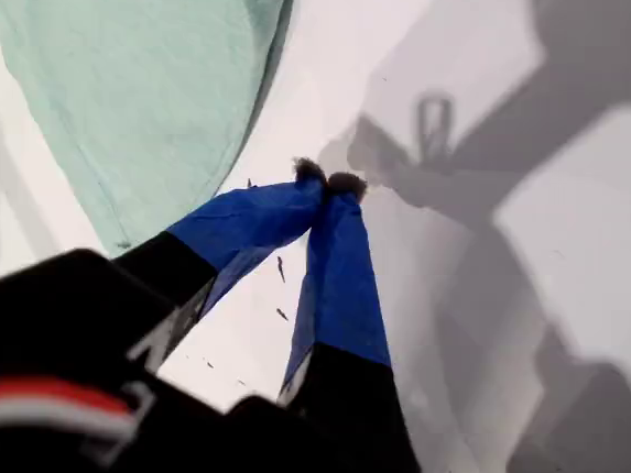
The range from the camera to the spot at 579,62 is 119 mm.
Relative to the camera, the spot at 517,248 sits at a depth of 139 mm.
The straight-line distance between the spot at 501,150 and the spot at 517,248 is 25 mm.
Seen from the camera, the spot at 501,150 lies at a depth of 135 mm.
